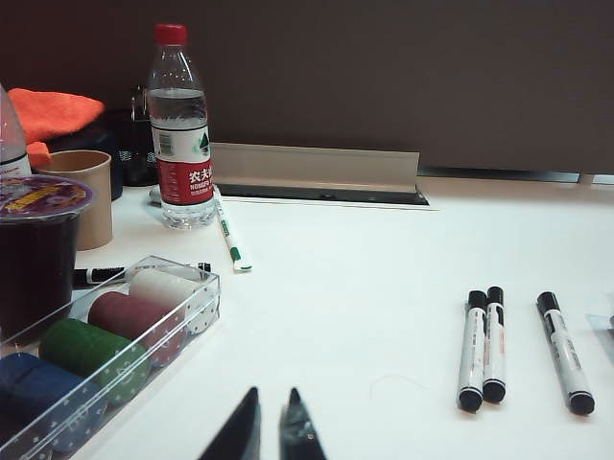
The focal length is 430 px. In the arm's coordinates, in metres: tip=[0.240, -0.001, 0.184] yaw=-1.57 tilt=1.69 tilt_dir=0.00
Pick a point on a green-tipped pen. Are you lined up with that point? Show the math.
Green-tipped pen: at (228, 230)
Going straight down, the gripper lands: below the picture
Gap right in the picture ≈ -0.095 m
Gap up in the picture ≈ 0.411 m
Picture right, in the arm's axes = (cos(yaw), sin(yaw)) = (cos(-1.57), sin(-1.57)) = (0.001, -1.000)
Picture up, in the arm's axes = (-sin(yaw), cos(yaw)) = (1.000, 0.001)
Move = gap right × picture right + gap up × picture up = -0.095 × (0.001, -1.000) + 0.411 × (1.000, 0.001) = (0.411, 0.095) m
Goal = tip + move = (0.240, -0.001) + (0.411, 0.095) = (0.651, 0.094) m
Distance to move = √(0.411² + 0.095²) = 0.422 m
Lined up (within 0.02 m)? 0.422 ≥ 0.02, so no
